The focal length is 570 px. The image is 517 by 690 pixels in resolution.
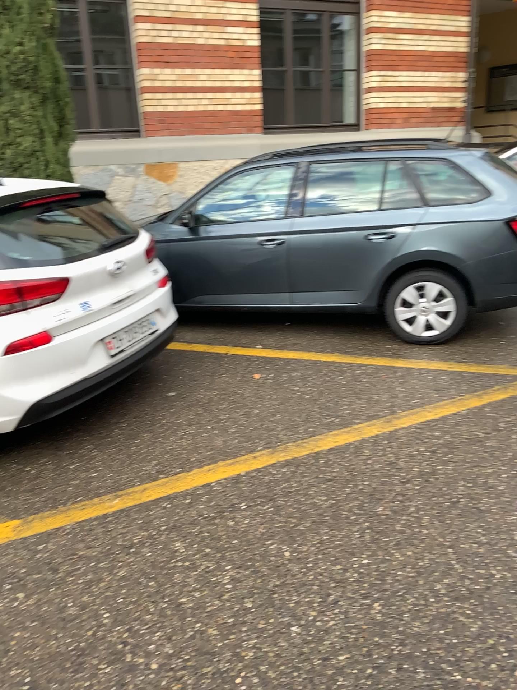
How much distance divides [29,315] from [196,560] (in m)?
1.46

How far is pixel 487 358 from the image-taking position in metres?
4.00

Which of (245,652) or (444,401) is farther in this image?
(444,401)

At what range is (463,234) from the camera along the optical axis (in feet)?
13.6

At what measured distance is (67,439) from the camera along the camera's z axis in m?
3.30

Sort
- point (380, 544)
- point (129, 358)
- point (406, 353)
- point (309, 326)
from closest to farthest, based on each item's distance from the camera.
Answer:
point (380, 544)
point (129, 358)
point (406, 353)
point (309, 326)

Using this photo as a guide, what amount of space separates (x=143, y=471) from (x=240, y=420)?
706 mm

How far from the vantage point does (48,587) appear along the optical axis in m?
2.17

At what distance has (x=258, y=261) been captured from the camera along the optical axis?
179 inches

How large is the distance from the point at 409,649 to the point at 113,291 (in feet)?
7.62

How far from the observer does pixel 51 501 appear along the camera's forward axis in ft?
8.93

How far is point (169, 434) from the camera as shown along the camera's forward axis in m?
3.30

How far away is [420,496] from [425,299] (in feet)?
6.65

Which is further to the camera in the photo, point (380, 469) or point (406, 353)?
point (406, 353)

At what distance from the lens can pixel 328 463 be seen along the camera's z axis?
2896 mm

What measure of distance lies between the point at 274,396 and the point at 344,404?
457 mm

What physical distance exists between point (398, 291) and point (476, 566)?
8.24 ft

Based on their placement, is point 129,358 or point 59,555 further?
point 129,358

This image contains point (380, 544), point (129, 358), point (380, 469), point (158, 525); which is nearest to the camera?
point (380, 544)

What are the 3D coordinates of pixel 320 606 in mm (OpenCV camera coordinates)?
(222, 947, 2018)

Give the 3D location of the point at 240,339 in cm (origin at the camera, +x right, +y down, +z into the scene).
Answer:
(-14, 2, 469)

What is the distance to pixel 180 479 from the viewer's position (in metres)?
2.82

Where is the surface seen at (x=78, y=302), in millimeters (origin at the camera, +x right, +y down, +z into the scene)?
(-962, -190, 3072)
